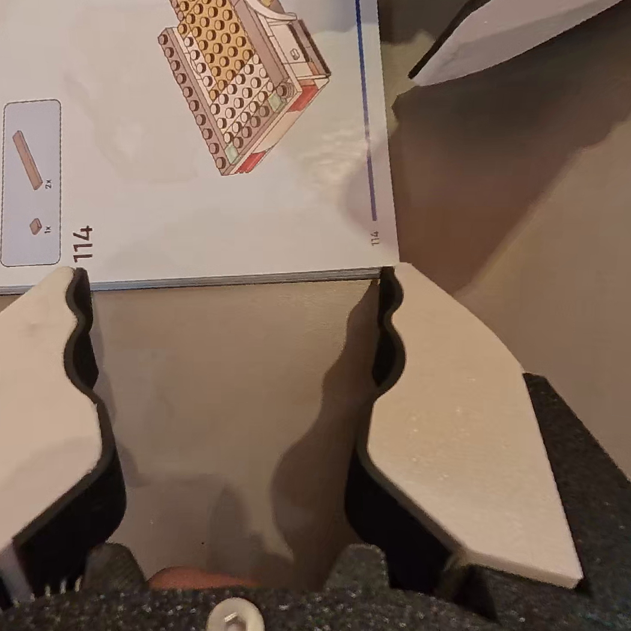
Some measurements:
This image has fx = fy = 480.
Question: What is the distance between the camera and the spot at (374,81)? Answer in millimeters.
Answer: The spot at (374,81) lies at roughly 155 mm from the camera.

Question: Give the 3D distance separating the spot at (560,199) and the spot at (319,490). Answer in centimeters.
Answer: A string stretched from the spot at (560,199) to the spot at (319,490) would measure 11 cm.

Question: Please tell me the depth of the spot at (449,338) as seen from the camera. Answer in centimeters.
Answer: The estimated depth of the spot at (449,338) from the camera is 10 cm.

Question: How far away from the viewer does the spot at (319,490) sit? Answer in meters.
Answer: Along the camera's viewing axis, the spot at (319,490) is 0.15 m out.

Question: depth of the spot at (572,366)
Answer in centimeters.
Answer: Looking through the camera, the spot at (572,366) is about 16 cm away.

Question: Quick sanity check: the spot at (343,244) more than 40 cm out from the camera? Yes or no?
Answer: no

